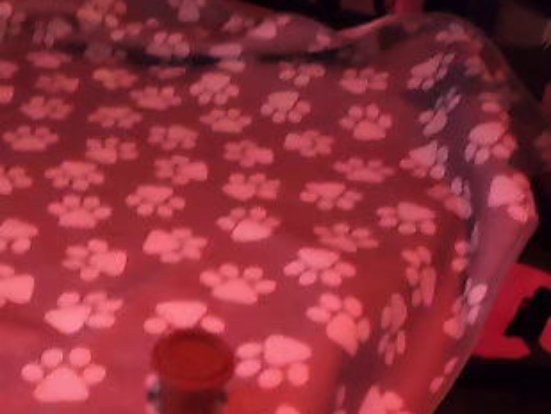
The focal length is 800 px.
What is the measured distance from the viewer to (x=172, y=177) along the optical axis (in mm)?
455

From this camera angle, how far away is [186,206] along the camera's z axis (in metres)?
0.430

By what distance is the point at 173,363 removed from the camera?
281mm

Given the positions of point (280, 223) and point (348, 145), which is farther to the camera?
point (348, 145)

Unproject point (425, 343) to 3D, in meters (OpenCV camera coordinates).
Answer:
(0.073, 0.067, 0.403)

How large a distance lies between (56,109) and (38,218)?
0.435 feet

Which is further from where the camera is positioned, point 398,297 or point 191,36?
point 191,36

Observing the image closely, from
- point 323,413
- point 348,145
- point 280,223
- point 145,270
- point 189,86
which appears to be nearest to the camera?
point 323,413

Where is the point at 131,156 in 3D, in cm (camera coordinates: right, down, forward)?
(-8.4, -3.0, 47.0)

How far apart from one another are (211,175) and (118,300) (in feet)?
0.430

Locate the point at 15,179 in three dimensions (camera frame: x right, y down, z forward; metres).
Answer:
(-0.142, -0.016, 0.431)

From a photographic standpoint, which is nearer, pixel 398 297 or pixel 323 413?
pixel 323 413

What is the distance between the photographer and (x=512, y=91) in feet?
1.736

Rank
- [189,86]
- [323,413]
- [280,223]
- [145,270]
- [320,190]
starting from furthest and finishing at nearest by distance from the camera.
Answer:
[189,86]
[320,190]
[280,223]
[145,270]
[323,413]

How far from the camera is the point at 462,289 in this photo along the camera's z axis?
0.425m

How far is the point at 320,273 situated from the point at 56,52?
311 mm

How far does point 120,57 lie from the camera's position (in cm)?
59.1

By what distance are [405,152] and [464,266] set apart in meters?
0.103

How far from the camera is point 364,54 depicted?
1.876 feet

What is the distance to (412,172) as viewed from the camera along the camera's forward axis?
0.494 metres

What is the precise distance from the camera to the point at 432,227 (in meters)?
0.439

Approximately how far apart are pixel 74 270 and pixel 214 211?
0.091 meters

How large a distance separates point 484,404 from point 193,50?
3.250 ft
